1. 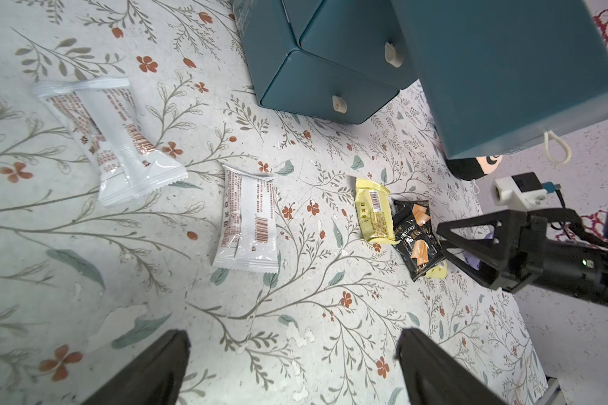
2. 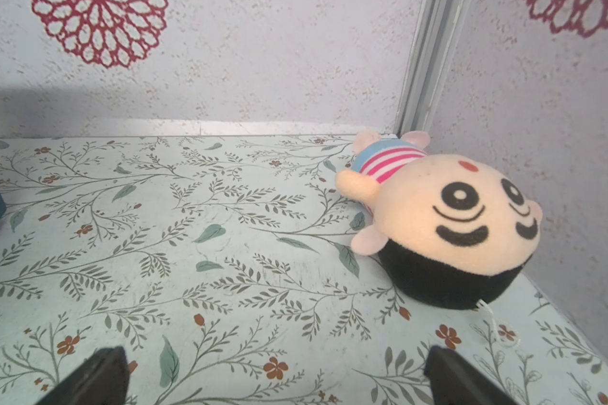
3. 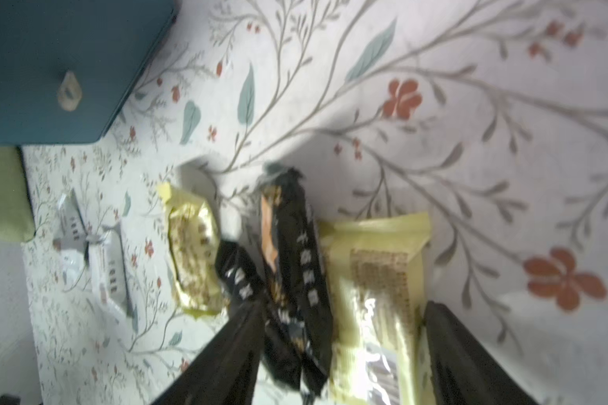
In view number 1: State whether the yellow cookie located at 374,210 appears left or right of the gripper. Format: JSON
{"value": "right"}
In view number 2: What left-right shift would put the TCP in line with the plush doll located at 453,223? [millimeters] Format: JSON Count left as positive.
{"left_mm": -117}
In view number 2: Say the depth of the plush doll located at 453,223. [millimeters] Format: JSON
{"value_mm": 214}
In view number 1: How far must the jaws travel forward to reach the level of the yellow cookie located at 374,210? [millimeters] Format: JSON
{"value_mm": 199}
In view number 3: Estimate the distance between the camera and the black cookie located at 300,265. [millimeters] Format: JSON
{"value_mm": 98}
